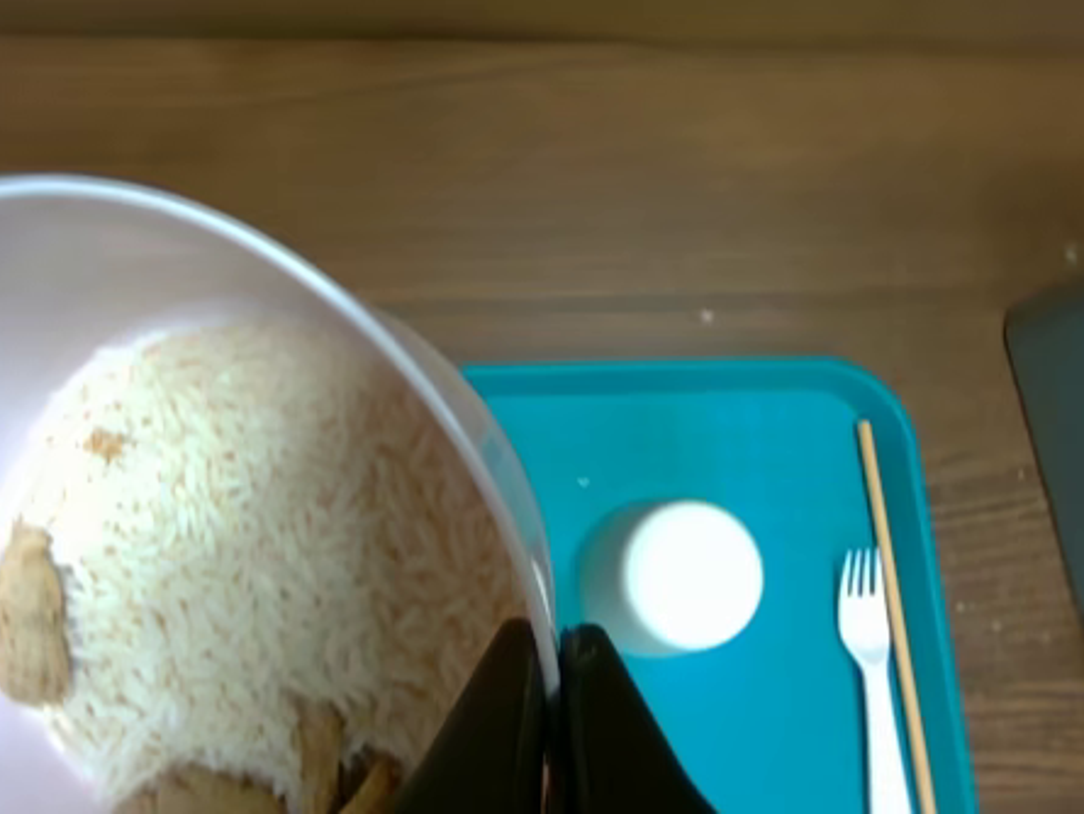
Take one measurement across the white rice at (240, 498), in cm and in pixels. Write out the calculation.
Physical size ≈ 5.9 cm
Edge pixels: (198, 329), (296, 719)
Size in the image = √((296 - 198)² + (719 - 329)²) = 402 px
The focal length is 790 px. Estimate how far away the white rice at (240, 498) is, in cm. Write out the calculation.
Depth = focal length · physical size / size in the image = 790 · 5.9 / 402 = 11.6 cm
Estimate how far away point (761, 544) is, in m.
0.403
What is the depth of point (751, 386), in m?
0.419
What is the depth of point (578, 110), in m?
0.463
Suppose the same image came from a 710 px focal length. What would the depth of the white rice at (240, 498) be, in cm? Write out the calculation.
Depth = focal length · physical size / size in the image = 710 · 5.9 / 402 = 10.4 cm
